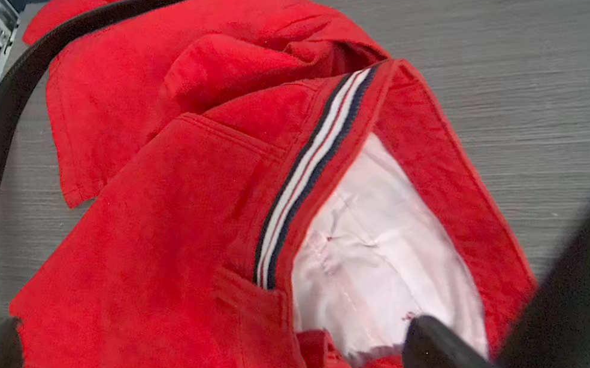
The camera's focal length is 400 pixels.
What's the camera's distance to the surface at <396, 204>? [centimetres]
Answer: 26.0 centimetres, roughly.
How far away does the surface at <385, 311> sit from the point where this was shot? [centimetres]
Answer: Depth: 27.2 centimetres.
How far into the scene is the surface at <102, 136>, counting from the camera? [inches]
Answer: The camera is 14.4 inches from the surface at <102, 136>.
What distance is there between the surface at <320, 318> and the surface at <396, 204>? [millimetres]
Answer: About 79 millimetres.
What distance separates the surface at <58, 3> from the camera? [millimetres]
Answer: Approximately 401 millimetres.
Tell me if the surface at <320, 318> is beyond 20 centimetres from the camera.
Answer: yep
